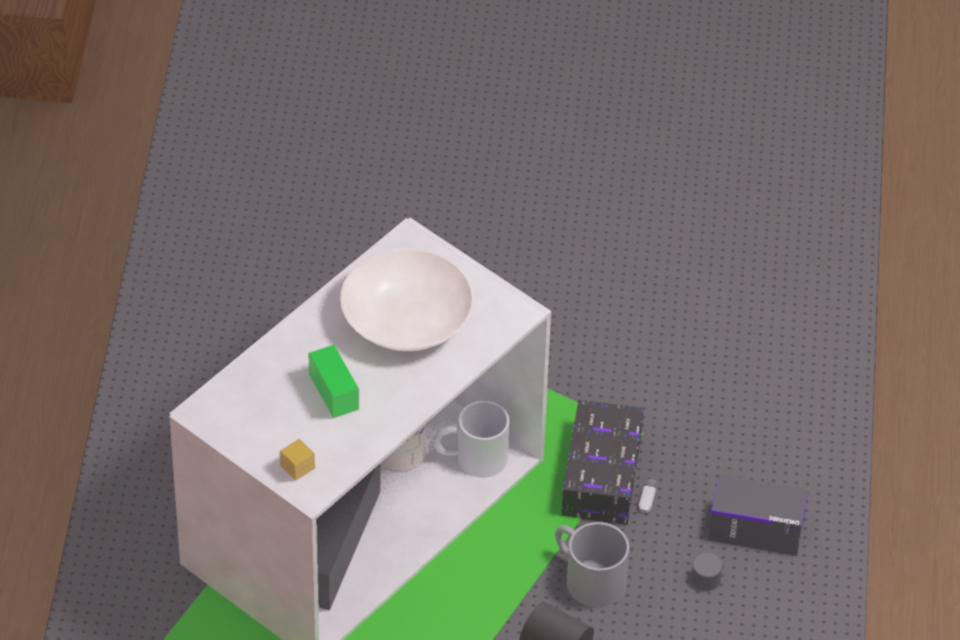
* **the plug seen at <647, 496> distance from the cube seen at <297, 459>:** 2.1 feet
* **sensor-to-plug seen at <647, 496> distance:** 17.1 feet
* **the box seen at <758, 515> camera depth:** 16.8 feet
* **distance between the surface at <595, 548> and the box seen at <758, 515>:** 0.8 feet
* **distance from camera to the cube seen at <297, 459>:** 15.8 feet
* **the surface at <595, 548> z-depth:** 16.8 feet
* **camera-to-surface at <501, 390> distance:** 17.1 feet
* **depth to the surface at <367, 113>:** 18.8 feet
